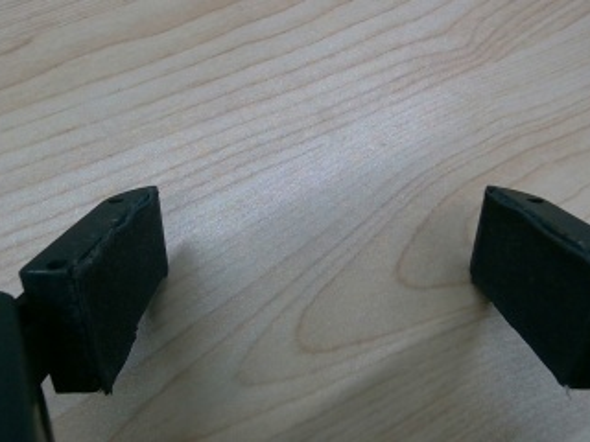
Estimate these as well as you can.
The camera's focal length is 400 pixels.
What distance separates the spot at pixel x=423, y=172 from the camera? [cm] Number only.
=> 11.4
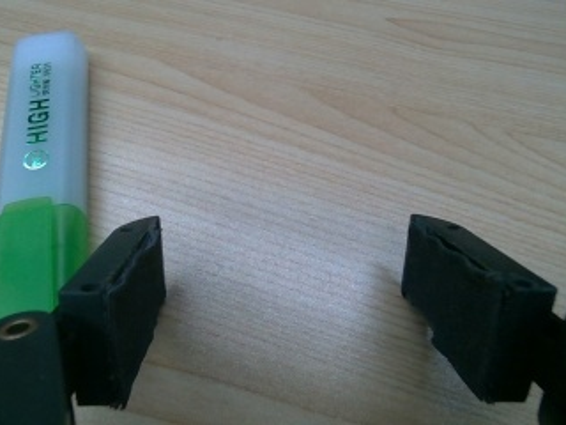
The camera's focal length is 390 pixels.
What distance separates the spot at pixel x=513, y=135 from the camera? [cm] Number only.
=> 14.5
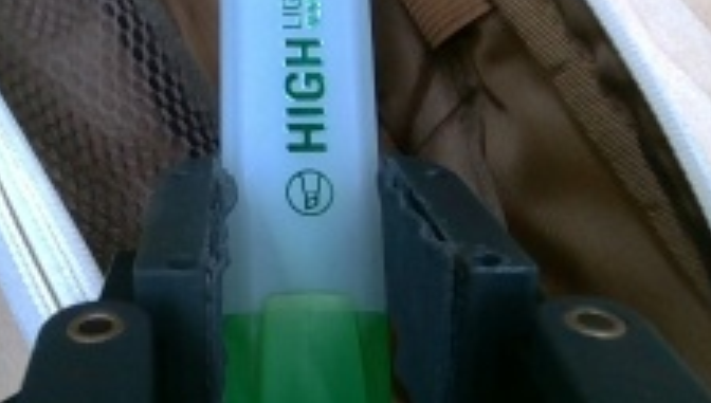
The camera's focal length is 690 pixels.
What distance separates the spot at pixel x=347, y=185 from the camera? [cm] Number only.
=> 9.9
